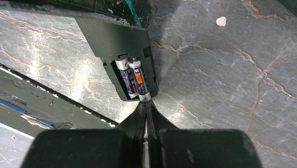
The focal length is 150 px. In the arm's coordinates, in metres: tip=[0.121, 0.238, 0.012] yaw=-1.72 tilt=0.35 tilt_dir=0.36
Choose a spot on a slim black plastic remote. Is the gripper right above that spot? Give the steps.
Slim black plastic remote: pixel (115, 38)
Going straight down, the gripper lands at: (147, 98)
Gap right in the image ≈ -0.013 m
Gap up in the image ≈ 0.070 m
Image right, in the arm's axes = (cos(yaw), sin(yaw)) = (cos(-1.72), sin(-1.72)) = (-0.149, -0.989)
Image up, in the arm's axes = (-sin(yaw), cos(yaw)) = (0.989, -0.149)
Move = gap right · image right + gap up · image up = -0.013 · (-0.149, -0.989) + 0.070 · (0.989, -0.149) = (0.071, 0.002) m
Goal = tip + move = (0.121, 0.238) + (0.071, 0.002) = (0.192, 0.240) m
Distance to move = √(0.071² + 0.002²) = 0.071 m
Lined up (within 0.02 m)? 0.071 ≥ 0.02, so no
